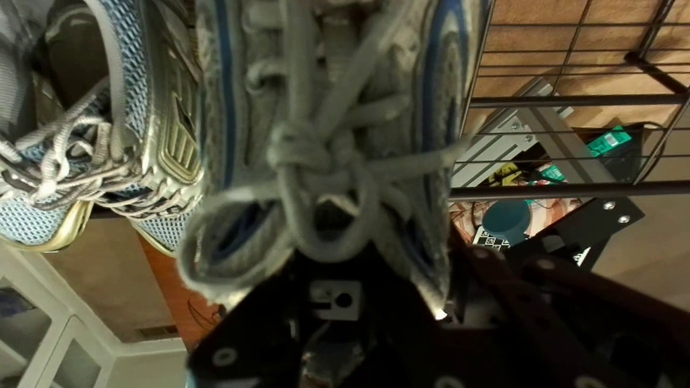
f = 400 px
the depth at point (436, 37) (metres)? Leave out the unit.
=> 0.115
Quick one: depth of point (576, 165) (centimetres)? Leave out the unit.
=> 50.7
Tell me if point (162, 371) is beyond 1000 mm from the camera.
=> Yes.
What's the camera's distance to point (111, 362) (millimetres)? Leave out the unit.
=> 2405
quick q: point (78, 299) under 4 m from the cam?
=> Yes.
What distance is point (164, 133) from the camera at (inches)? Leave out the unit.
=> 8.6
